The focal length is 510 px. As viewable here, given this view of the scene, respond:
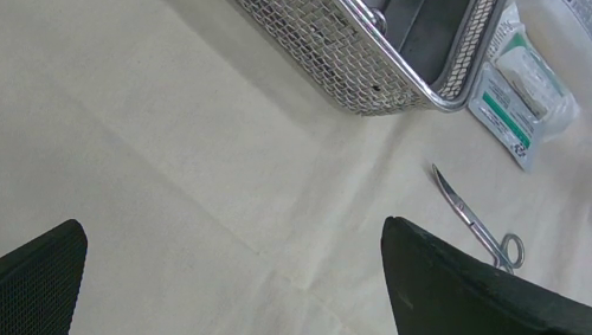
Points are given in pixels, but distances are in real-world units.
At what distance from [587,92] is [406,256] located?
43.5 cm

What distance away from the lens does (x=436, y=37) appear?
1.102ft

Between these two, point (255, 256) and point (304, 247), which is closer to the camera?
point (255, 256)

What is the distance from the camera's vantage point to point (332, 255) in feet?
1.03

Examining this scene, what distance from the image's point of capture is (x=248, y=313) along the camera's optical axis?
0.27 metres

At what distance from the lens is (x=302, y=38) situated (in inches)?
11.16

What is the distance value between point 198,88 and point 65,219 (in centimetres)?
9.7

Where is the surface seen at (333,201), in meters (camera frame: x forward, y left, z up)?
(0.320, -0.022, -0.021)

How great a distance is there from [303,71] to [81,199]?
0.509ft

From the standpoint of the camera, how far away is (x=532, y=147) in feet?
1.51

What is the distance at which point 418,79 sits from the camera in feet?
0.89

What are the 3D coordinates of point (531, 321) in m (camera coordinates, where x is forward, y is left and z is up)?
(0.080, -0.034, -0.023)

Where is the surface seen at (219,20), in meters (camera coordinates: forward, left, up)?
(0.281, 0.043, 0.082)

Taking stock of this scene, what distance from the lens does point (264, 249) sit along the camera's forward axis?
0.28 meters

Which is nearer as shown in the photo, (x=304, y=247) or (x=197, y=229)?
(x=197, y=229)

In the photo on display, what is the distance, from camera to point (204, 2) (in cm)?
27.6

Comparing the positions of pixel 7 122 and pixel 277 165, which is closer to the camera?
pixel 7 122

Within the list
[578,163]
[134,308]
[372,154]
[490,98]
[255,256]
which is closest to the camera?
[134,308]

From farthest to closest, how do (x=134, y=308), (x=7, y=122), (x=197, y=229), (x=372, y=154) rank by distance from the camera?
(x=372, y=154) → (x=197, y=229) → (x=134, y=308) → (x=7, y=122)

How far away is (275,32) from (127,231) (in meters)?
0.14

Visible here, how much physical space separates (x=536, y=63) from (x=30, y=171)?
414 mm

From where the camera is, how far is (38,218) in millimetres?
213

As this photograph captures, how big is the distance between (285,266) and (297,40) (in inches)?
5.02
